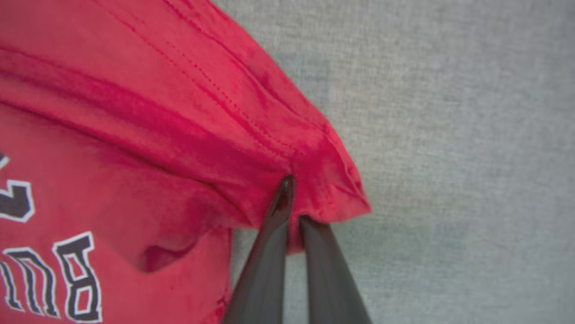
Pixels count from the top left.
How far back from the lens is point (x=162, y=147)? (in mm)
102 millimetres
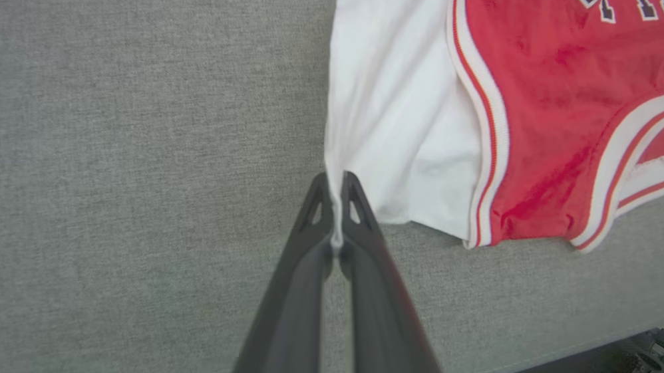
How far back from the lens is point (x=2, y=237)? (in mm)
137 millimetres
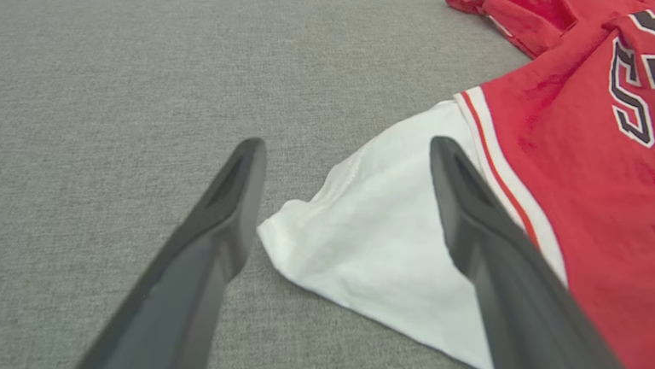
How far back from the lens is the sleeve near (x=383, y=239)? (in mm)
179 millimetres
